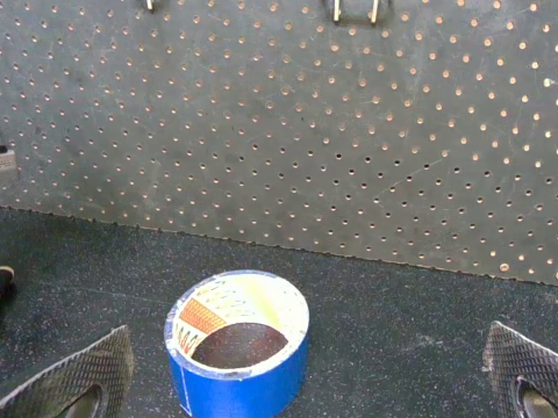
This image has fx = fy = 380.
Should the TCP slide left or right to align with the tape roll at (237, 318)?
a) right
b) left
b
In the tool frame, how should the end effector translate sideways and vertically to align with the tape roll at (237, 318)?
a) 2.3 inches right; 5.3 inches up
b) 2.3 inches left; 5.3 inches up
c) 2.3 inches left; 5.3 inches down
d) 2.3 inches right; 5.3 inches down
c
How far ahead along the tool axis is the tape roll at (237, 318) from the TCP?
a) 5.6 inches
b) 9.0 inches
a
